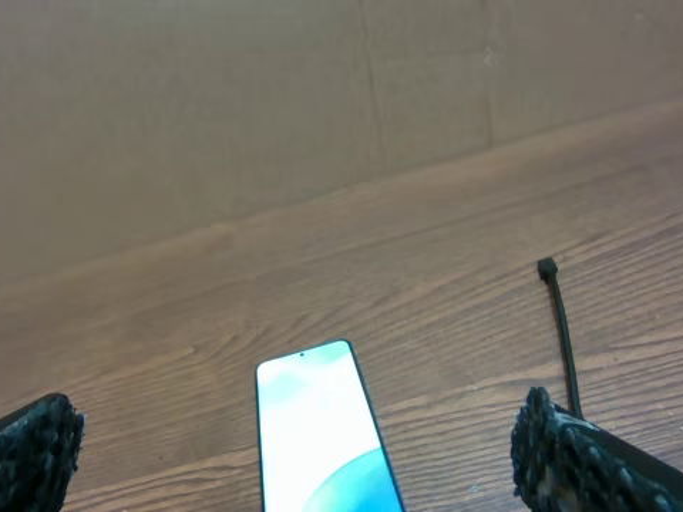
### Which lies at the greater depth: the point at 205,168 or the point at 238,380?
the point at 205,168

### I'd like the distance from the camera to the point at 57,226.
0.581 meters

### how far is it the point at 224,467 to the point at 374,148
0.446 meters

### Of the point at 145,268 and the point at 54,384, which sits deeper in the scene?
the point at 145,268

### What is the distance between the camera and the point at 224,467?
0.287 meters

### Has the point at 374,148 got more than 1 meter of space between it and the camera?
no

### Between the point at 205,168 and the point at 57,226, what's the distance?
0.213 meters

### how far apart the point at 238,380 and the point at 145,268
0.267 meters

